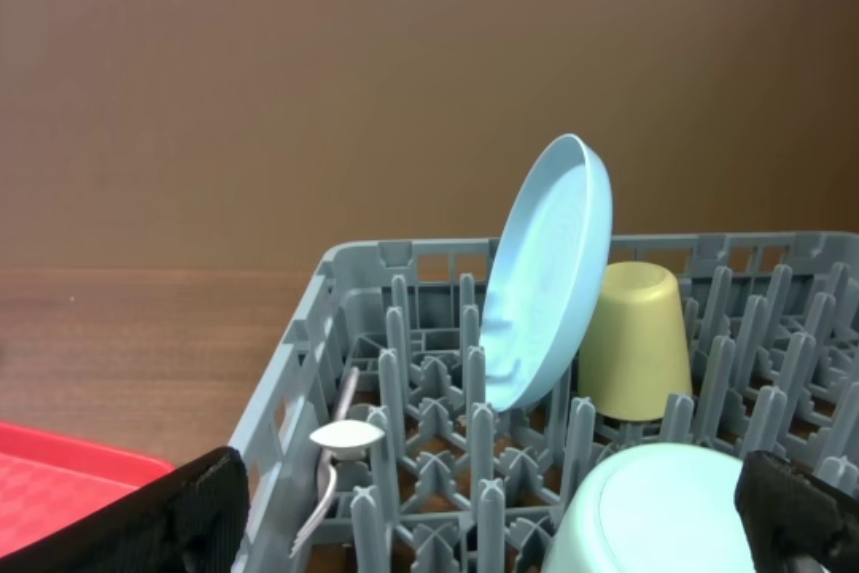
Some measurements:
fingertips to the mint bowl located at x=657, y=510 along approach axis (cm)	7
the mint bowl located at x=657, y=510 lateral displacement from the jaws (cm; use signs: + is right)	6
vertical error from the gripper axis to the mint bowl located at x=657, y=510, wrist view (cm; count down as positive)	9
